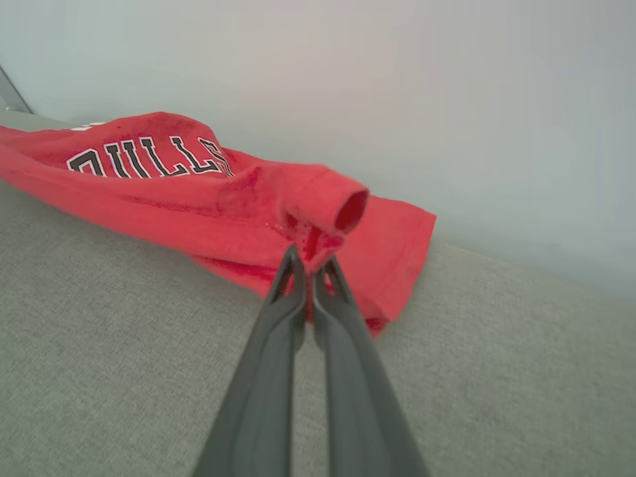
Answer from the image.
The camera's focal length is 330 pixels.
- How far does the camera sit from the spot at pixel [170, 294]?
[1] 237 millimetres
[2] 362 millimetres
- [1]
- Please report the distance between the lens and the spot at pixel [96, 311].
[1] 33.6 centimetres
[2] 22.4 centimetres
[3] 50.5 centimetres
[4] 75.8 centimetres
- [2]
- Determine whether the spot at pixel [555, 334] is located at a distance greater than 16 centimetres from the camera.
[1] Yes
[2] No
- [1]
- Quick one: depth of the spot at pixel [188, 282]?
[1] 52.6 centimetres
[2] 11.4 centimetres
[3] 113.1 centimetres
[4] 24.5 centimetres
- [4]
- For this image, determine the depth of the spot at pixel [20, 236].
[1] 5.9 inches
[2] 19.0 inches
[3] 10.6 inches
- [3]
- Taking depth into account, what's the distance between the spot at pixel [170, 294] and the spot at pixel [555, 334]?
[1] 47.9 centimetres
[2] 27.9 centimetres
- [2]
